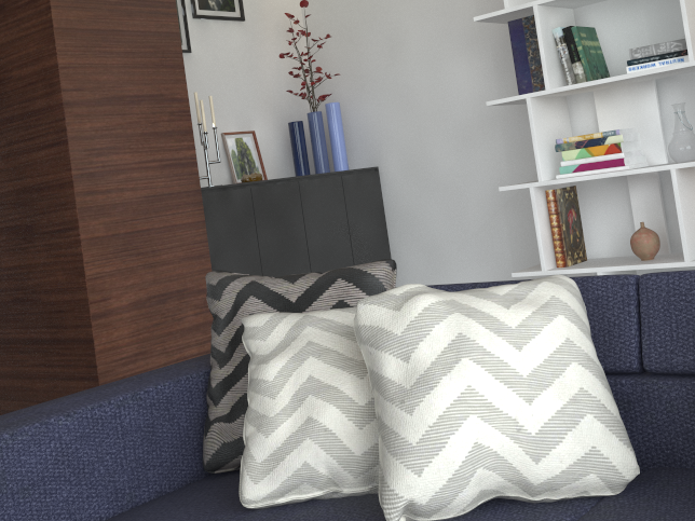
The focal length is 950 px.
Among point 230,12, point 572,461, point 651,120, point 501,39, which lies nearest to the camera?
point 572,461

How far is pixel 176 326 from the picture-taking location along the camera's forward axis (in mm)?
3736

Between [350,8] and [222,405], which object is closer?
[222,405]

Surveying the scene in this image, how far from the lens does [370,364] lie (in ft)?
5.22

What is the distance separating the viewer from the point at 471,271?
445 centimetres

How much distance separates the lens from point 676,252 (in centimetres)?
373

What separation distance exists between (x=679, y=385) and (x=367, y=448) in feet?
1.69

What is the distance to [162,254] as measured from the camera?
3701mm

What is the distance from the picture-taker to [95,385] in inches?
138

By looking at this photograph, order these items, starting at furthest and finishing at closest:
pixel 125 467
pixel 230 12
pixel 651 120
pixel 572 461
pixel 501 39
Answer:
1. pixel 230 12
2. pixel 501 39
3. pixel 651 120
4. pixel 125 467
5. pixel 572 461

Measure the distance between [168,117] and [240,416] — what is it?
2.08 m

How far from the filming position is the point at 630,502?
4.77ft

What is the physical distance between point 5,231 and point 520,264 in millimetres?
2137

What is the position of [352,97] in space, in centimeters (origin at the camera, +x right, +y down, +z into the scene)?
(2, -82, 478)

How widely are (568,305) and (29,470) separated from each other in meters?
0.96

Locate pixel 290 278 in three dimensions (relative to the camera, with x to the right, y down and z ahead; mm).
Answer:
(-115, 36, 1998)

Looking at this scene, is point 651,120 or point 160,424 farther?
point 651,120

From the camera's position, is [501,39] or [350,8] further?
[350,8]

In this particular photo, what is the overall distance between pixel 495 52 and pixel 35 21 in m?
1.92

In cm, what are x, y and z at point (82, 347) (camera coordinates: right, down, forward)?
(-93, 30, 353)

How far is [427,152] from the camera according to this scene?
451 centimetres

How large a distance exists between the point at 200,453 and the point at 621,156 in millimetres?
2201

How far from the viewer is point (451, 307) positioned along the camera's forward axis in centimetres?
158
